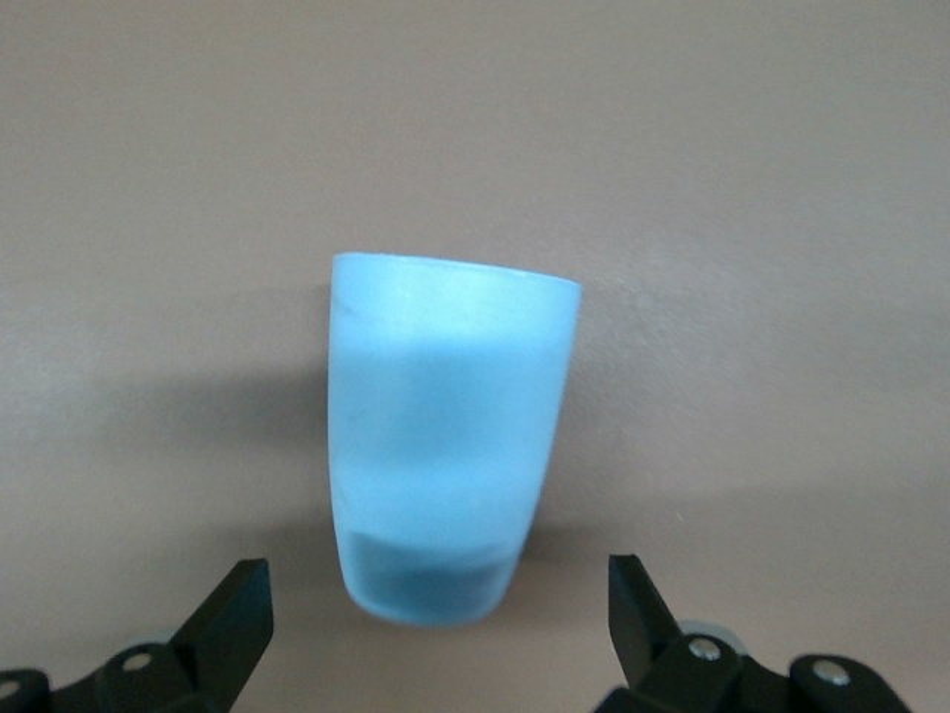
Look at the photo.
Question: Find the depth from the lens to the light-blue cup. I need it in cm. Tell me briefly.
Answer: 15 cm, roughly.

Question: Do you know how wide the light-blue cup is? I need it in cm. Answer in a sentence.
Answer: It measures about 7 cm.

